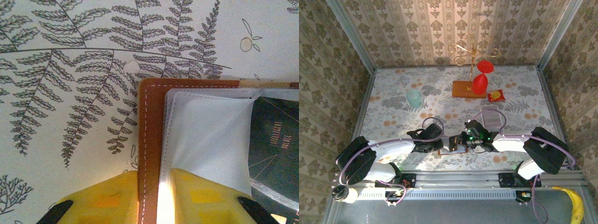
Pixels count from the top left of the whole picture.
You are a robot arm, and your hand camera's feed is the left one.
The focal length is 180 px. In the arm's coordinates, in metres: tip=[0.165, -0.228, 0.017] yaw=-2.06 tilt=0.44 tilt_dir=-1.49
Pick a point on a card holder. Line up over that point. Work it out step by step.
Card holder: at (149, 116)
Where the gripper would land: (153, 177)
Error right in the image ~ 0.000 m
Error up in the image ~ 0.033 m
Image right, in the arm's axes = (cos(yaw), sin(yaw)) = (cos(-2.06), sin(-2.06)) = (-0.470, -0.883)
Image up, in the arm's axes = (-sin(yaw), cos(yaw)) = (0.883, -0.470)
Move = error right * image right + error up * image up = 0.000 * (-0.470, -0.883) + 0.033 * (0.883, -0.470) = (0.029, -0.016) m
Target = tip + move = (0.165, -0.228) + (0.029, -0.016) = (0.194, -0.244) m
Length of the move = sqrt(0.029**2 + (-0.016)**2) = 0.033 m
Lined up to begin with (within 0.02 m)? 0.033 >= 0.02, so no
